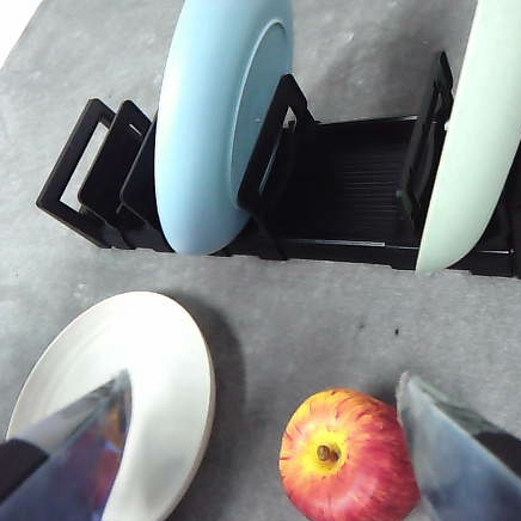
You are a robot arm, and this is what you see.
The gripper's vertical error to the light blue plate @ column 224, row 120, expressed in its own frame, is 5.1 cm up.
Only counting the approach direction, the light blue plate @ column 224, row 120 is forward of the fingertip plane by 18.3 cm.
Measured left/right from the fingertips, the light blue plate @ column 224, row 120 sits 2.3 cm to the left.
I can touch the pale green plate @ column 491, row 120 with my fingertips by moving 8.0 cm to the right, 5.8 cm up and 8.6 cm forward.
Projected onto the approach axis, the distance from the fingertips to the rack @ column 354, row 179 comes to 28.9 cm.
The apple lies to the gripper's right.
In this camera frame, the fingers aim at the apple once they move down.
